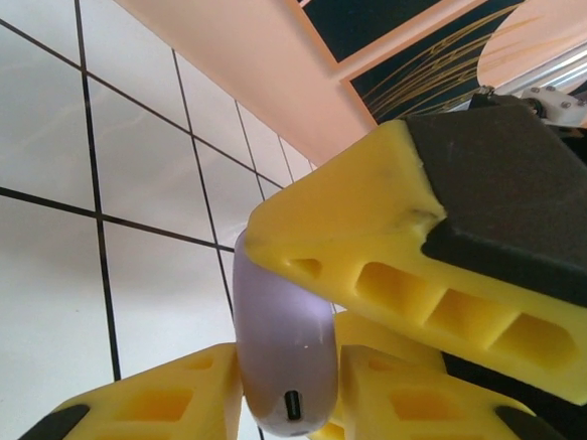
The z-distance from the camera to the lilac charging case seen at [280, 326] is 7.3 cm.
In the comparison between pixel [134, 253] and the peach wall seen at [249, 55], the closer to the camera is pixel [134, 253].
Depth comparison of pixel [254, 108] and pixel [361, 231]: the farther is pixel [254, 108].
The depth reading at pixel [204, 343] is 23.4 cm.
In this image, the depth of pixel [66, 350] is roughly 15.9 cm.
